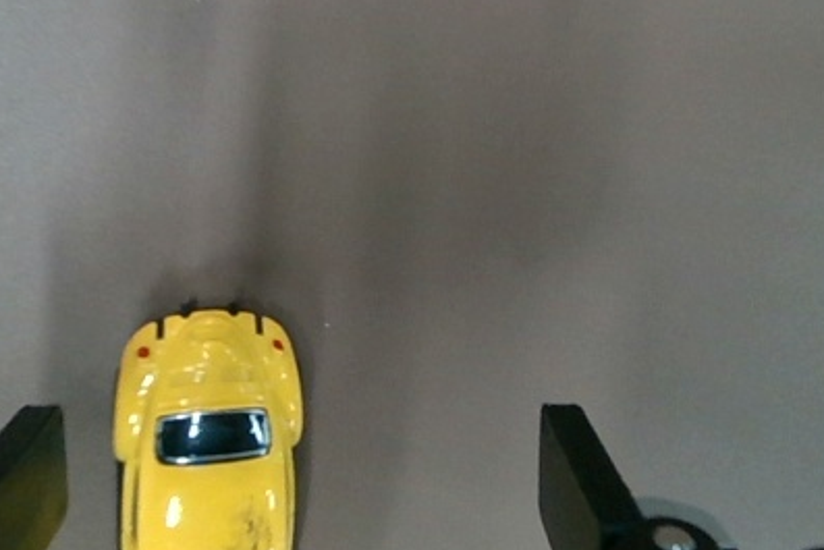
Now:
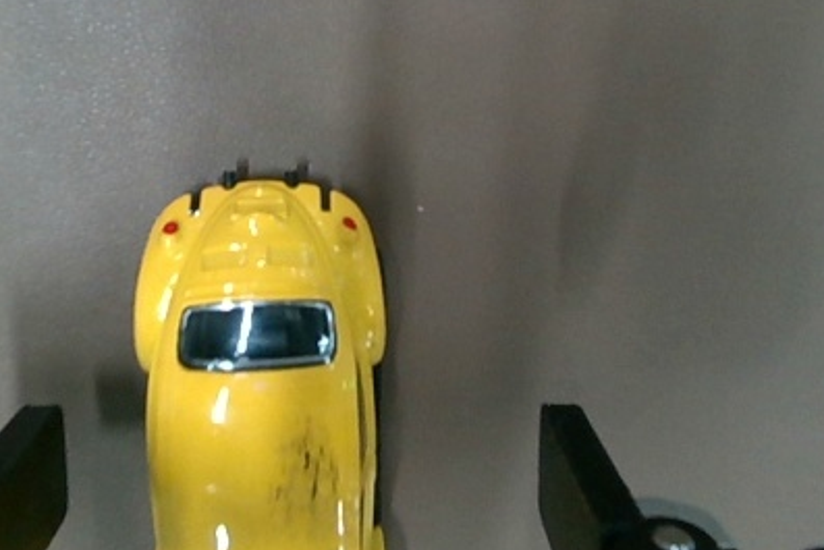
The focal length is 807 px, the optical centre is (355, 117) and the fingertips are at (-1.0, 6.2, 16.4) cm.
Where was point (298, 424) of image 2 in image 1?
[243, 501]
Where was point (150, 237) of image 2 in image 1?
[125, 359]
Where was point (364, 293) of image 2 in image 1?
[288, 399]
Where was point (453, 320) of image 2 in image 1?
[351, 410]
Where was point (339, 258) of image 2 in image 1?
[270, 372]
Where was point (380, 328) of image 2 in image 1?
[299, 424]
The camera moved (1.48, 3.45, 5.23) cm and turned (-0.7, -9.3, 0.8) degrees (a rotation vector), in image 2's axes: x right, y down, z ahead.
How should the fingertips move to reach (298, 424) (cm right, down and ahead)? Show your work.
In image 1: (243, 501)
Lens distortion: small
Corrected for the turn = (243, 501) rotated by (0.7, 9.3, -0.8) degrees = (380, 486)
Shift in x = 380 - 298 = 82 px
Pixels from centre = 380 - 355 = 25 px
Depth = (focal length * move right - pixels from centre * move ahead) / shift = (807 * 1.48 - 25 * 5.23) / 82 = (1194.36 - 130.75) / 82 = 1063.61 / 82 = 13.0 cm
Right of the camera = (x - centre x) * depth / focal length = (298 - 355) * 13.0 / 807 = -0.9 cm
Down from the camera = (y - centre y) * depth / focal length = (424 - 117) * 13.0 / 807 = 4.9 cm
Offset = (right, down, depth) - fingertips = (-0.9, 4.9, 13.0) - (-1.0, 6.2, 16.4) = (0.1, -1.3, -3.4) cm
Between the fingers? maybe
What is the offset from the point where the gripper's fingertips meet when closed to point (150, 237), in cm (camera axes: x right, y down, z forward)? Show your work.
In image 1: (125, 359)
Lens distortion: small
Corrected for the turn = (125, 359) rotated by (0.7, 9.3, -0.8) degrees = (265, 343)
Shift in x = 265 - 150 = 115 px
Pixels from centre = 265 - 355 = -90 px
Depth = (focal length * move right - pixels from centre * move ahead) / shift = (807 * 1.48 - (-90) * 5.23) / 115 = (1194.36 - (-470.7)) / 115 = 1665.06 / 115 = 14.5 cm
Right of the camera = (x - centre x) * depth / focal length = (150 - 355) * 14.5 / 807 = -3.7 cm
Down from the camera = (y - centre y) * depth / focal length = (237 - 117) * 14.5 / 807 = 2.2 cm
Offset = (right, down, depth) - fingertips = (-3.7, 2.2, 14.5) - (-1.0, 6.2, 16.4) = (-2.7, -4.0, -1.9) cm
Between the fingers? no
